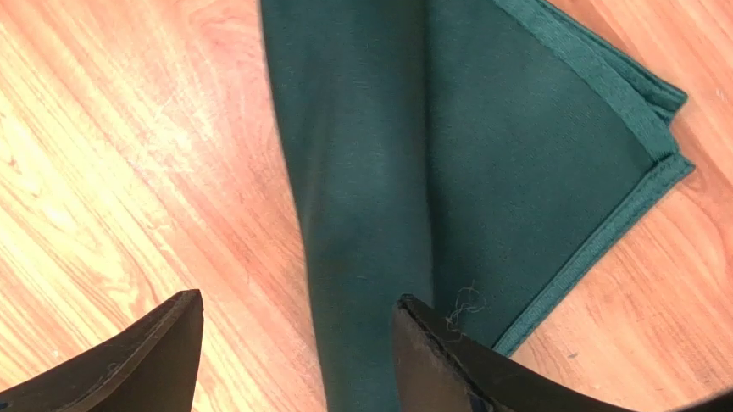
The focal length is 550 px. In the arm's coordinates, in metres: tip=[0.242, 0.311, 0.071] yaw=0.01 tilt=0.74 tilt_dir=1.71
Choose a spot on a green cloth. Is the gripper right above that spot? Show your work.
Green cloth: at (481, 153)
Spot straight below the gripper: (306, 281)
Error right in the image: about 0.058 m
Error up in the image: about 0.041 m
Image right, in the arm's axes = (cos(yaw), sin(yaw)) = (cos(0.01), sin(0.01)) = (1.000, 0.010)
Image up, in the arm's axes = (-sin(yaw), cos(yaw)) = (-0.010, 1.000)
Move = error right * image right + error up * image up = 0.058 * (1.000, 0.010) + 0.041 * (-0.010, 1.000) = (0.058, 0.042) m
New position = tip + move = (0.242, 0.311) + (0.058, 0.042) = (0.300, 0.353) m
Length of the move = sqrt(0.058^2 + 0.042^2) = 0.072 m
Lined up (within 0.02 m)? 0.072 >= 0.02, so no
